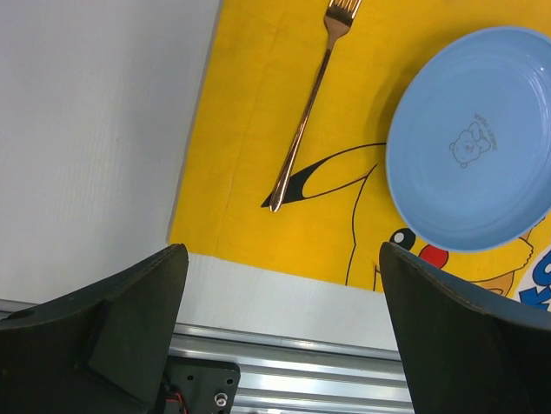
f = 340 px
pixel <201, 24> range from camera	25.7 cm
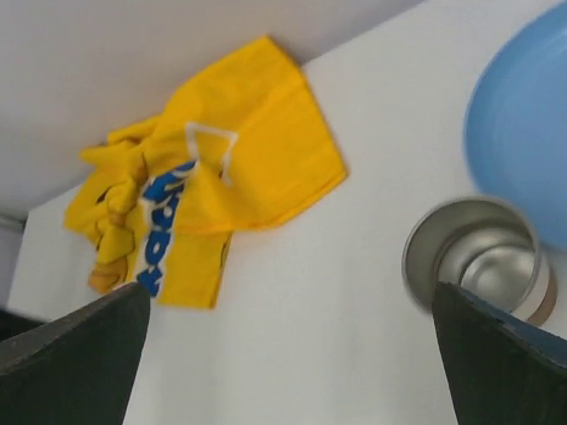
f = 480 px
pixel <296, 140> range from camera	49.6 cm
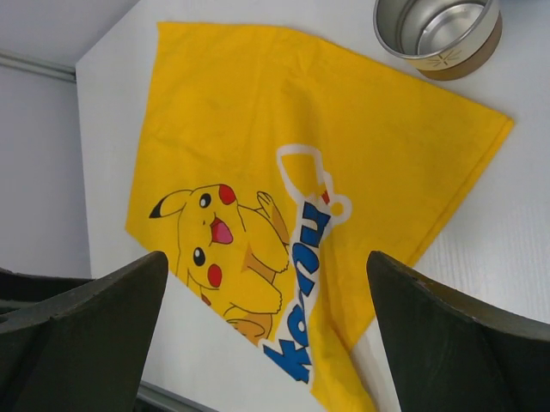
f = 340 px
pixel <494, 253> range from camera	27.1 cm
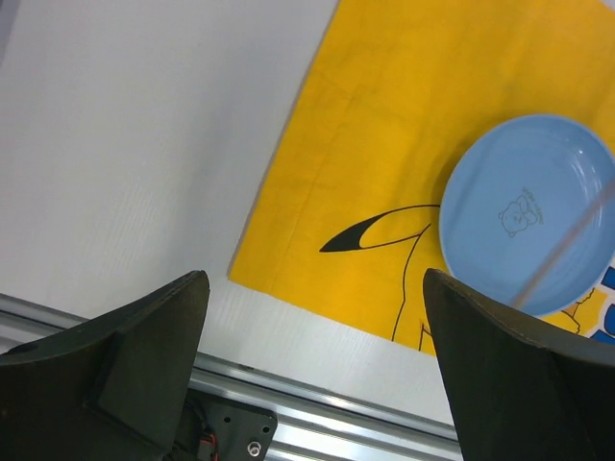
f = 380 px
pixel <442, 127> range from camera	35.8 cm
